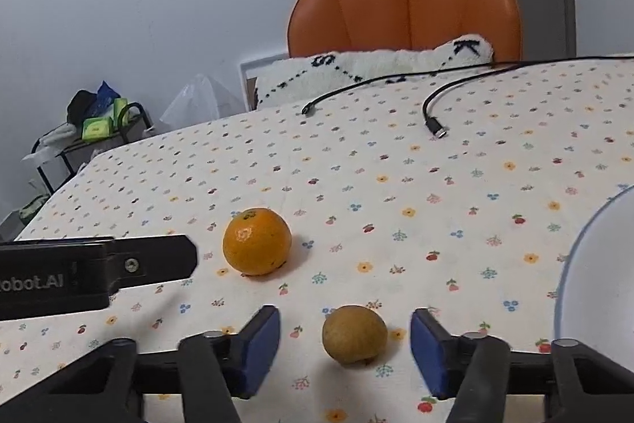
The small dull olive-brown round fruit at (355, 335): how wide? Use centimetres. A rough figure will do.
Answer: ~3 centimetres.
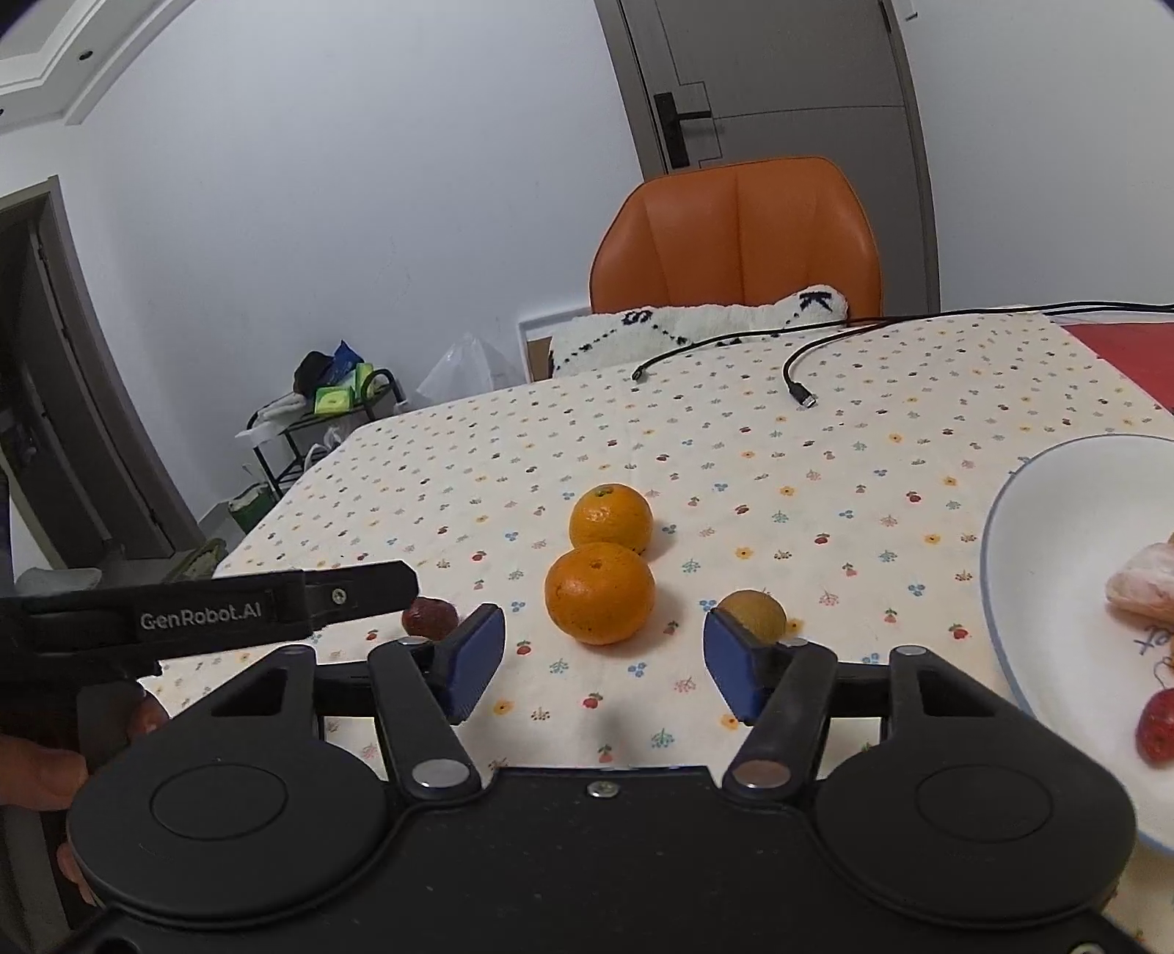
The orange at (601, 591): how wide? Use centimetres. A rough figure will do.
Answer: ~4 centimetres.
